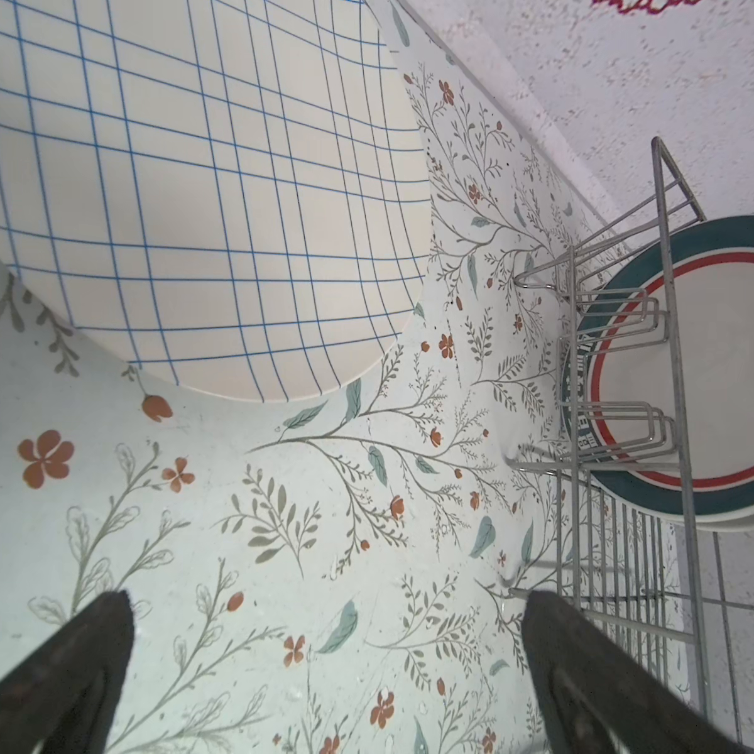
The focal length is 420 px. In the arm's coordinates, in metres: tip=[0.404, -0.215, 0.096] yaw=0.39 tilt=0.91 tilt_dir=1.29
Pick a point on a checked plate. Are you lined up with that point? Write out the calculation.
Checked plate: at (164, 196)
Spot straight below the gripper: (192, 550)
Gap right in the image ~ -0.022 m
Gap up in the image ~ 0.131 m
Image right, in the arm's axes = (cos(yaw), sin(yaw)) = (cos(0.39), sin(0.39)) = (0.925, 0.380)
Image up, in the arm's axes = (-sin(yaw), cos(yaw)) = (-0.380, 0.925)
Move = gap right * image right + gap up * image up = -0.022 * (0.925, 0.380) + 0.131 * (-0.380, 0.925) = (-0.070, 0.113) m
New position = tip + move = (0.404, -0.215) + (-0.070, 0.113) = (0.334, -0.102) m
Distance to move = sqrt((-0.070)**2 + 0.113**2) = 0.133 m
Lined up (within 0.02 m)? 0.133 >= 0.02, so no
